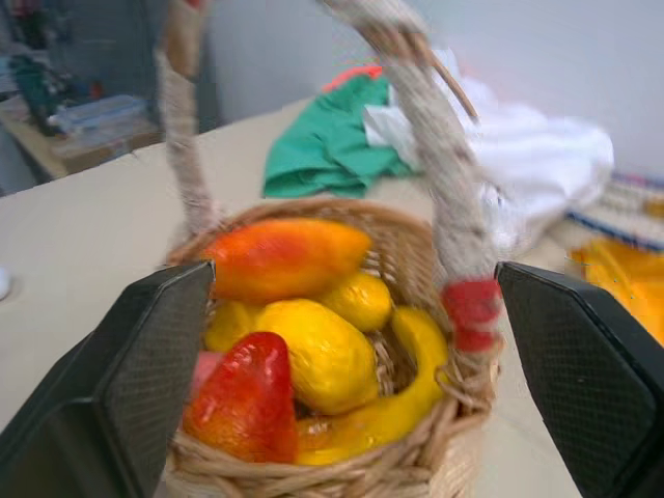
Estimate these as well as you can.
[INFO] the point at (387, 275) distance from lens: 31.3cm
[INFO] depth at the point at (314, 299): 26.5cm
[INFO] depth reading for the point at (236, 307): 24.5cm
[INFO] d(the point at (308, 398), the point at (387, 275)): 12.7cm
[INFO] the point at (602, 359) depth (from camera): 6.3cm
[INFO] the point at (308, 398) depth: 21.6cm
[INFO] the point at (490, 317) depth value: 14.3cm
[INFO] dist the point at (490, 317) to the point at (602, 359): 8.2cm
